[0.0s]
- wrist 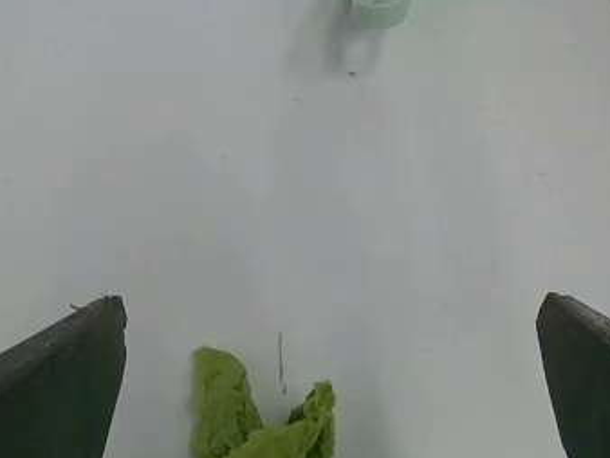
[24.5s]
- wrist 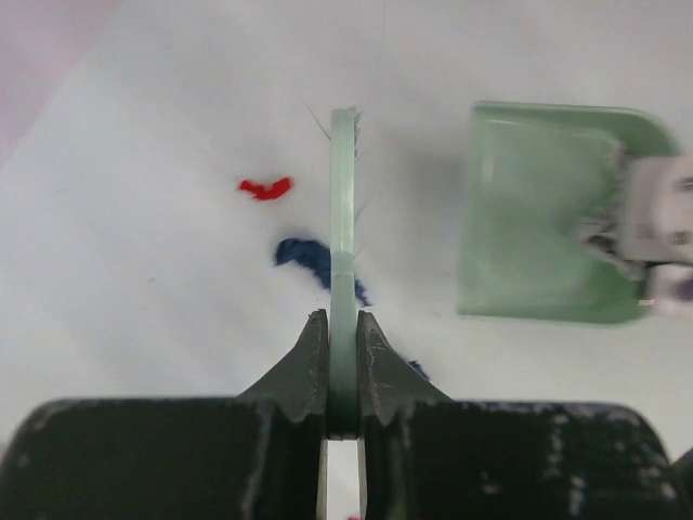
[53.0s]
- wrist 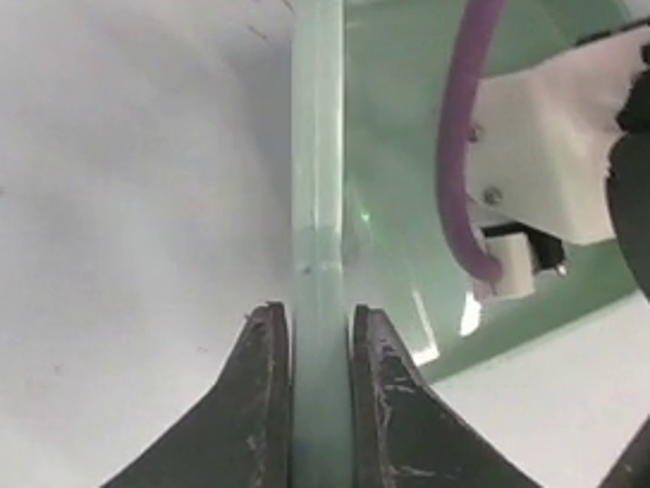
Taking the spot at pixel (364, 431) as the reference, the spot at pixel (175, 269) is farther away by 27.8 cm.
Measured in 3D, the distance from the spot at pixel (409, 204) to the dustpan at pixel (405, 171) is 1.4 cm.
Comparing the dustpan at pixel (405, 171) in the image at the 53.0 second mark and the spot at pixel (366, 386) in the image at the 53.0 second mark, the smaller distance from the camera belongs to the spot at pixel (366, 386) in the image at the 53.0 second mark.
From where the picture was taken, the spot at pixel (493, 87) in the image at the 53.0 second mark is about 26.8 cm away.
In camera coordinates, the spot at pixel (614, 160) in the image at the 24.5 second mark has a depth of 29.2 cm.
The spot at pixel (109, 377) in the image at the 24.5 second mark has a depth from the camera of 46.9 cm.
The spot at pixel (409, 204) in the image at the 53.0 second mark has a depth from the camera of 38.3 cm.
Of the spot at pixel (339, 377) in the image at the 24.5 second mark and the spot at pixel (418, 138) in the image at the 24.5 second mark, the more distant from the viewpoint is the spot at pixel (418, 138) in the image at the 24.5 second mark.
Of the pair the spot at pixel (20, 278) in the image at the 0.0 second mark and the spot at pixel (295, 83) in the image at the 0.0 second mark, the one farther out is the spot at pixel (295, 83) in the image at the 0.0 second mark.
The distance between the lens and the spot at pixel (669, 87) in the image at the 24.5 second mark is 35.4 cm.
